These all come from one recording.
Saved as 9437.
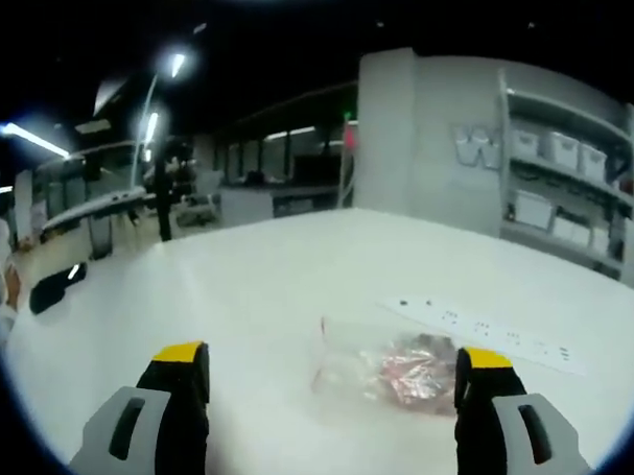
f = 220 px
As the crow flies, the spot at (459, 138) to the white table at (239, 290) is 261 centimeters.
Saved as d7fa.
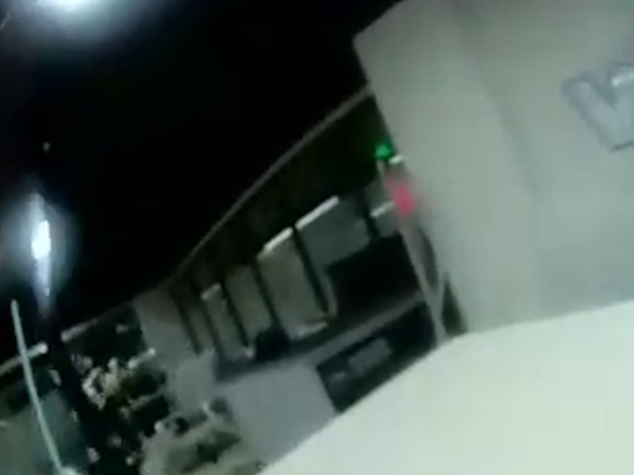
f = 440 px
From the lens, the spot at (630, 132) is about 192 centimeters away.
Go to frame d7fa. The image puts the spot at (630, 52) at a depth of 185 centimeters.
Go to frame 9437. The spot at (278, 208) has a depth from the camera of 208 centimeters.
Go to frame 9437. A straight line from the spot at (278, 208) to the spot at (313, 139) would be 168 centimeters long.
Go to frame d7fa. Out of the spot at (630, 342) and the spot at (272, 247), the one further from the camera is the spot at (272, 247).
